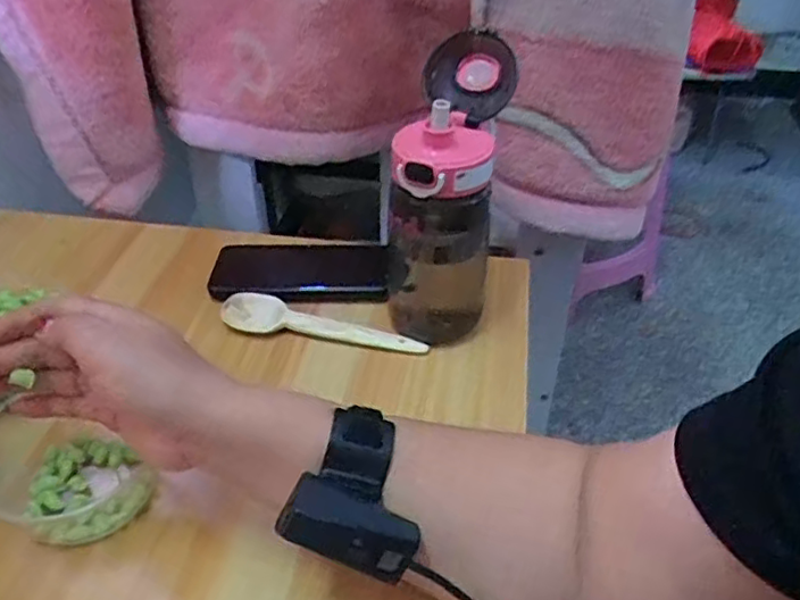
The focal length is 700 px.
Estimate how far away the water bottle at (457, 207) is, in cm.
56.7
